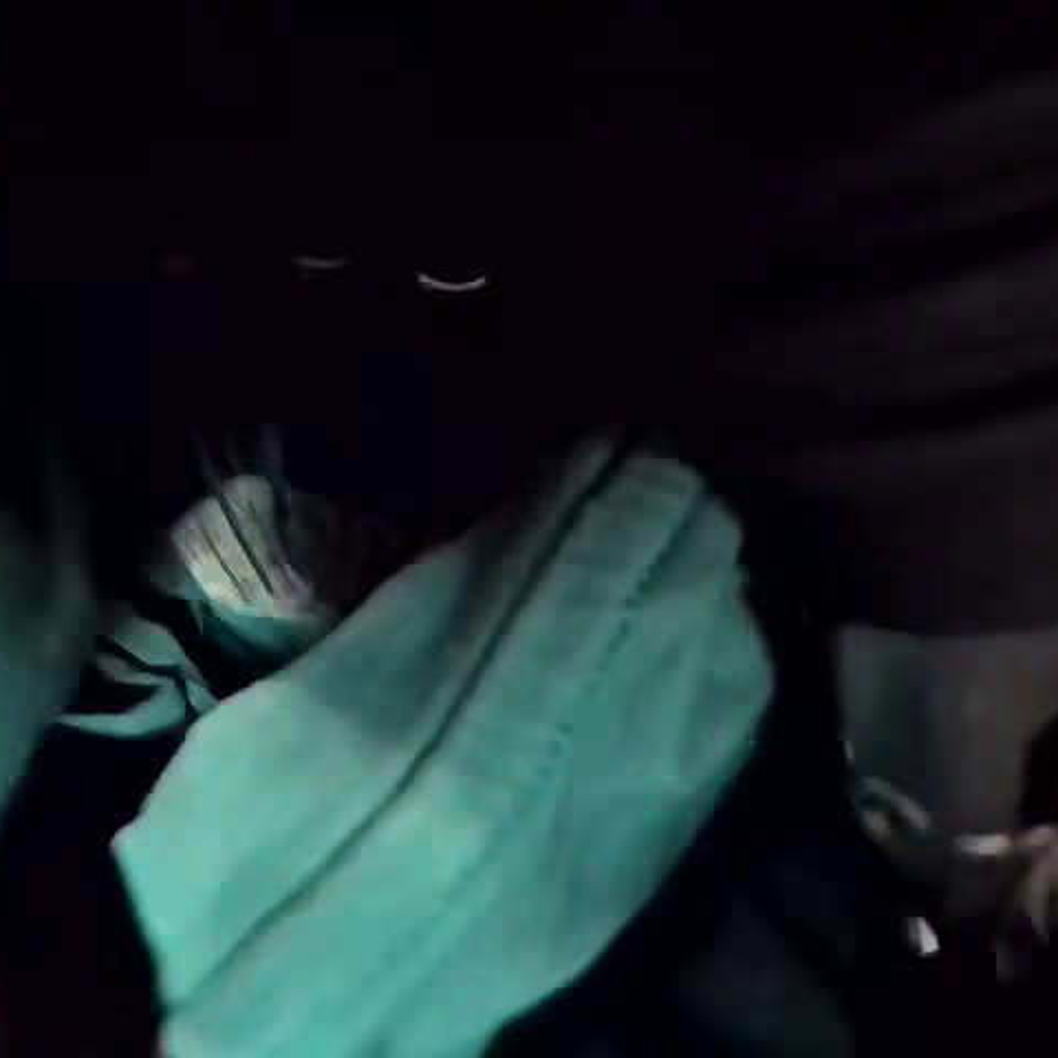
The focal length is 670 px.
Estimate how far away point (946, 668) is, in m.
0.064
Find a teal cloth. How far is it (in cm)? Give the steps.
Location: (411, 832)
Edges: (170, 1011), (738, 593)
Apparent span = √((738 − 170)² + (1011 − 593)²) = 705 px
Actual span ≈ 7.4 cm
Depth = focal length × actual span ÷ apparent span = 670 × 7.4 ÷ 705 = 7.0 cm
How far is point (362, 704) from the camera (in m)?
0.075
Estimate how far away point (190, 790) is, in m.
0.074
